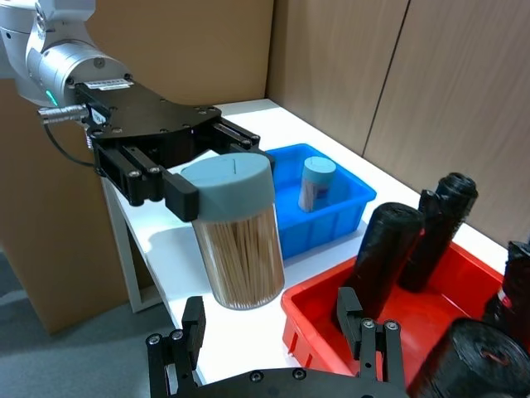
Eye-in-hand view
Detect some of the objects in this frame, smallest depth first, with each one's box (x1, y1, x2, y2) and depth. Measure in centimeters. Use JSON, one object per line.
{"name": "black wrapped bottle", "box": [407, 318, 530, 398], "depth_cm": 18.0}
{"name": "black wrapped bottle", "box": [345, 202, 423, 319], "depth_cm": 27.5}
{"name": "black wrapped bottle", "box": [483, 241, 530, 347], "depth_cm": 31.1}
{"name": "black wrapped bottle", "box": [398, 172, 478, 292], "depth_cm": 35.0}
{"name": "red plastic bin", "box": [282, 244, 503, 385], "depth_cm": 39.9}
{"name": "blue plastic bin", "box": [267, 144, 376, 259], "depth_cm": 42.9}

